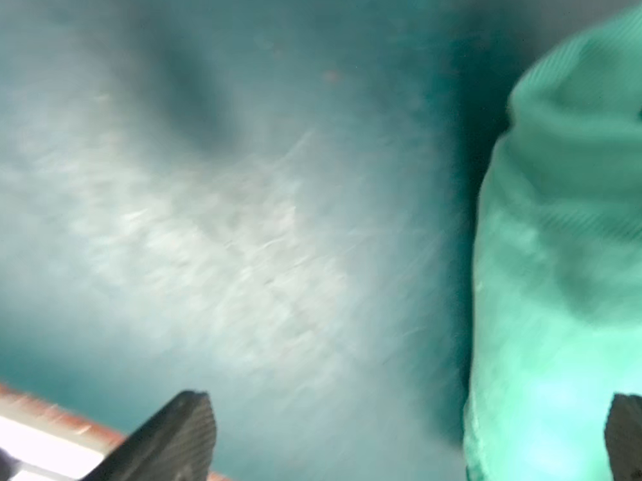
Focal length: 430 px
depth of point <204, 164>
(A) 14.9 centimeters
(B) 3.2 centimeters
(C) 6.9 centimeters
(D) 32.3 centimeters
(A)

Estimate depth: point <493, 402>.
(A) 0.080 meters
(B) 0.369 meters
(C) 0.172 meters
(C)

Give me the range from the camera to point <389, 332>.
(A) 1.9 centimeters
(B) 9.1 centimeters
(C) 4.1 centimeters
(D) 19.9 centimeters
(D)

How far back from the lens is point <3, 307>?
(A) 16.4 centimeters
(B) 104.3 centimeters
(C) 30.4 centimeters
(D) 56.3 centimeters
(A)

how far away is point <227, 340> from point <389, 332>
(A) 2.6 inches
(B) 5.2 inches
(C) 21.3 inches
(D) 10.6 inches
(A)

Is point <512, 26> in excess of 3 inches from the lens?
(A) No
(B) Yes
(B)

